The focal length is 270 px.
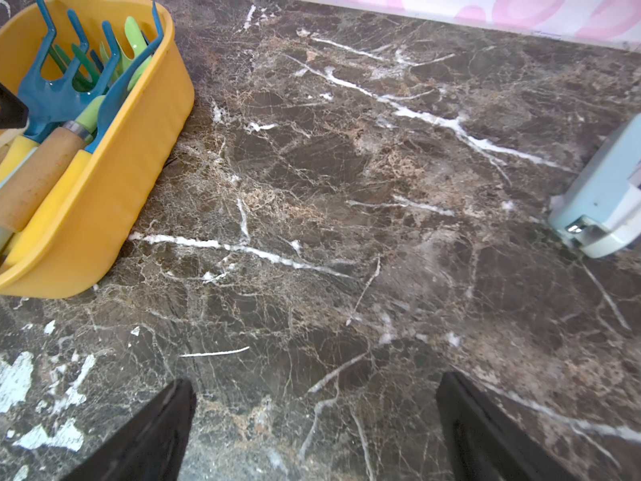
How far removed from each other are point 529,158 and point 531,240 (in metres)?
0.068

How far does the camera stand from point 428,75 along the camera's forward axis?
0.868 ft

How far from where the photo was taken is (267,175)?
235mm

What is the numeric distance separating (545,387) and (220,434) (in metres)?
0.206

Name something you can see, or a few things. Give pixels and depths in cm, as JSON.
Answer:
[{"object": "stapler", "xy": [609, 186], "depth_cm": 18.4}, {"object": "table", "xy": [343, 166], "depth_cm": 23.4}]

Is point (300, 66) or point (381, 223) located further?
point (300, 66)

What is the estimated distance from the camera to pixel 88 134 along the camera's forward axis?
20.7cm

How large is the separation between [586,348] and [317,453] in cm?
18.1

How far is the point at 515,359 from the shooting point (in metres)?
0.178

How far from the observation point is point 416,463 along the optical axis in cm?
16.1

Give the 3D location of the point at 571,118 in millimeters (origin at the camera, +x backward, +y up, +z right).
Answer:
(-239, 96, 213)

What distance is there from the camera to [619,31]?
28.2 cm

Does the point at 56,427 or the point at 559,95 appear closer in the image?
the point at 56,427

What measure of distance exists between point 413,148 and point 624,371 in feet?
0.636

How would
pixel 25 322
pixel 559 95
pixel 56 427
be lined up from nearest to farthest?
pixel 56 427 → pixel 25 322 → pixel 559 95

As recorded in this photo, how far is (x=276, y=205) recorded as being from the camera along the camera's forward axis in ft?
0.737

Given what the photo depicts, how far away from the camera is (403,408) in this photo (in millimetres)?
171

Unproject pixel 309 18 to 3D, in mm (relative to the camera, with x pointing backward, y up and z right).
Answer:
(-305, 234, -13)
